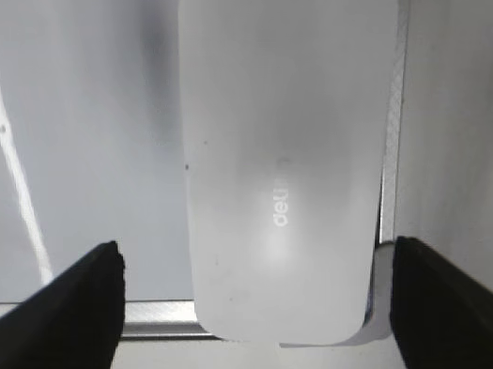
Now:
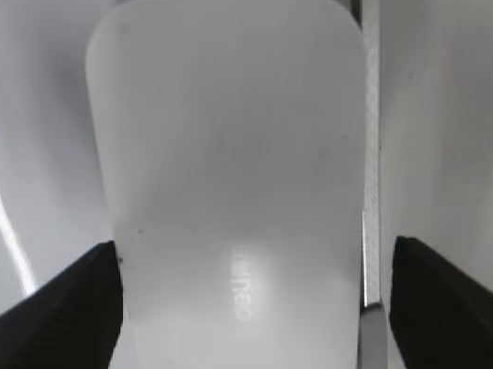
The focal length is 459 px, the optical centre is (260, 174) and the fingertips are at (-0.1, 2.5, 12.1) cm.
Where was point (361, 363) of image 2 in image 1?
[372, 295]
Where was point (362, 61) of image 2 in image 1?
[393, 15]
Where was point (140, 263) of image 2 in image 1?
[202, 171]
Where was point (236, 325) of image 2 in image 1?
[271, 234]
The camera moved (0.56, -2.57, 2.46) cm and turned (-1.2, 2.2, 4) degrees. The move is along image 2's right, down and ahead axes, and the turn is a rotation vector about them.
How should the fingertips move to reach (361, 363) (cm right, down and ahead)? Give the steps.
Same point in image 1: (372, 295)
Lens distortion: small
Without the rotation = (372, 295) rotated by (1.2, -2.2, -4) degrees = (361, 276)
Shift in y = 276 - 363 = -87 px
Pixels from centre = 276 - 174 = 102 px
Depth = (focal length · move down - pixels from centre · move ahead) / shift = (459 · (-2.57) - 102 · 2.46) / (-87) = (-1179.63 - 250.92) / (-87) = -1430.55 / (-87) = 16.4 cm
Right of the camera = (x - centre x) · depth / focal length = (361 - 260) · 16.4 / 459 = 3.6 cm
Down from the camera = (y - centre y) · depth / focal length = (363 - 174) · 16.4 / 459 = 6.8 cm
Offset = (right, down, depth) - fingertips = (3.6, 6.8, 16.4) - (-0.1, 2.5, 12.1) = (3.7, 4.3, 4.3) cm
Between the fingers? no
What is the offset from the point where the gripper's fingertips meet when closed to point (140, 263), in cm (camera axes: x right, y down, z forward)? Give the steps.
Same point in image 1: (202, 171)
Lens distortion: small
Without the rotation = (202, 171) rotated by (1.2, -2.2, -4) degrees = (184, 166)
Shift in y = 166 - 263 = -97 px
Pixels from centre = 166 - 174 = -8 px
Depth = (focal length · move down - pixels from centre · move ahead) / shift = (459 · (-2.57) - (-8) · 2.46) / (-97) = (-1179.63 - (-19.68)) / (-97) = -1159.95 / (-97) = 12.0 cm
Right of the camera = (x - centre x) · depth / focal length = (140 - 260) · 12.0 / 459 = -3.1 cm
Down from the camera = (y - centre y) · depth / focal length = (263 - 174) · 12.0 / 459 = 2.3 cm
Offset = (right, down, depth) - fingertips = (-3.1, 2.3, 12.0) - (-0.1, 2.5, 12.1) = (-3.0, -0.2, -0.1) cm
Between the fingers? maybe
